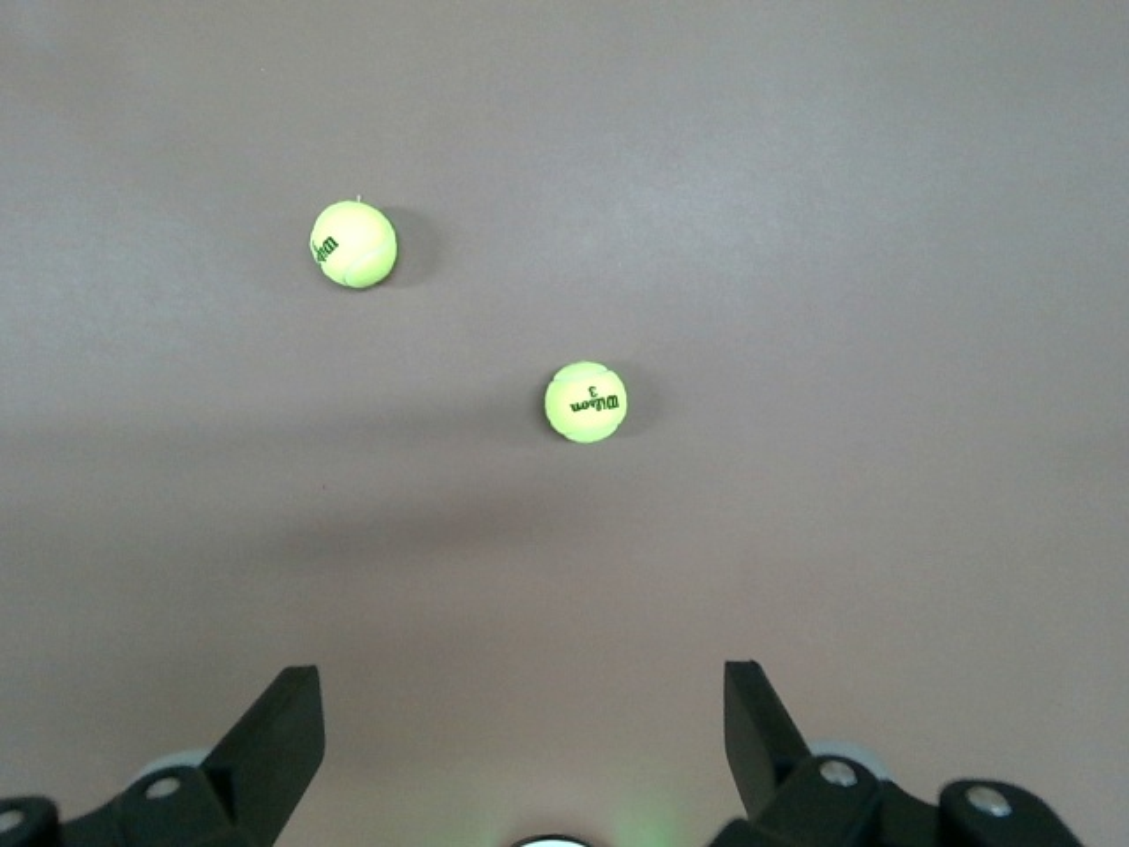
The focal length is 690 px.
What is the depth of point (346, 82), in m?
0.57
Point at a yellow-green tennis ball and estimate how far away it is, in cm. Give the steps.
Pixel: (586, 396)
Edges: (545, 402), (627, 402)
Apparent size = 627 − 545 = 82 px
Actual size ≈ 6.7 cm
Distance from the camera = focal length × actual size / apparent size = 690 × 6.7 / 82 = 56.4 cm
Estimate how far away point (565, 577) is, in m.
0.64
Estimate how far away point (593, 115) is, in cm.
56.9
